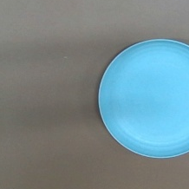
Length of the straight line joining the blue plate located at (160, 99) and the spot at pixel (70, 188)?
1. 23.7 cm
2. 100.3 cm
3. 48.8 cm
1
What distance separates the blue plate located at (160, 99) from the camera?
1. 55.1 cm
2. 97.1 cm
1
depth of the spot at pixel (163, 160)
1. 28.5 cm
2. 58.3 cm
2
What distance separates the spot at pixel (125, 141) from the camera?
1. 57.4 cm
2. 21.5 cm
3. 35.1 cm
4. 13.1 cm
1
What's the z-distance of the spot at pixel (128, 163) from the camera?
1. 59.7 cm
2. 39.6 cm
1
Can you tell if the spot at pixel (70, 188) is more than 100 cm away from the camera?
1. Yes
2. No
2
